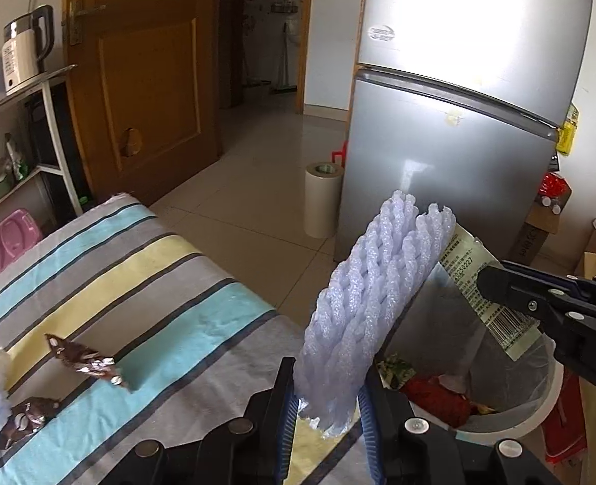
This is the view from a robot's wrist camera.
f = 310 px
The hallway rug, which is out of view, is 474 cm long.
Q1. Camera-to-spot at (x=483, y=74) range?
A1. 49.6 cm or so.

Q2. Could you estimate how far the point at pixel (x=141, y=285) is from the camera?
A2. The depth is 25.2 cm.

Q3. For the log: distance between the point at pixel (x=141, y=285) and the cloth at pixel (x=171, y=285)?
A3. Estimated: 3.1 cm.

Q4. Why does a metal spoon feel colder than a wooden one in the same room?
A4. Metal conducts heat away from your hand faster than wood does.

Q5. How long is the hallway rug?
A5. The hallway rug is 474 cm long.

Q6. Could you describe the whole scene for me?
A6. Black gripper jaws hold a bundled white foam net near a striped cloth with crumpled brown wrappers on it. Another black gripper part on the right holds a printed label over a lined bin with some trash inside. Behind them are a silver fridge, a tiled floor and a brown wooden door.

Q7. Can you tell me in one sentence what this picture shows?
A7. A black gripper holds a white foam net sleeve over a striped surface in a room with a fridge and an open trash bin.

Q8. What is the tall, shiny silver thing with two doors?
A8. A refrigerator.

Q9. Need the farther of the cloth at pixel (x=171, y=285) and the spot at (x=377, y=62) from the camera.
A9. The spot at (x=377, y=62), by depth.

